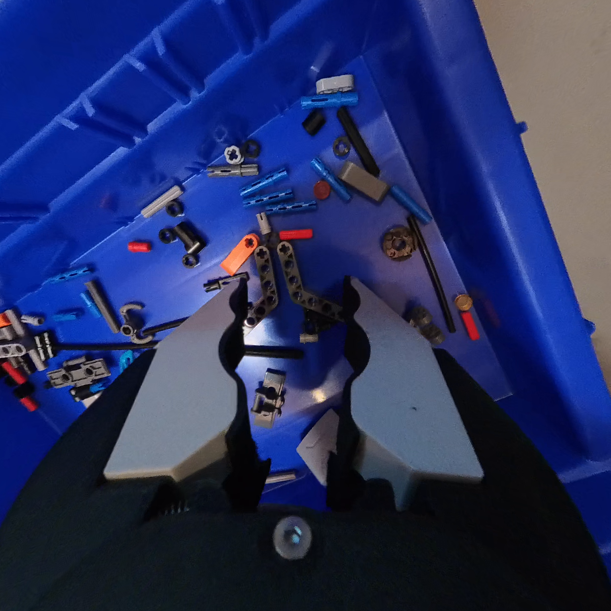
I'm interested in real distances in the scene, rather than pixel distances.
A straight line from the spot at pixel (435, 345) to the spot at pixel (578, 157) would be four inches long.
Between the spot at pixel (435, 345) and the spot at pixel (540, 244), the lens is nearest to the spot at pixel (540, 244).
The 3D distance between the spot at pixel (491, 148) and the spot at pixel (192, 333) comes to four inches.
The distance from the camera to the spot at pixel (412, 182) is six inches.
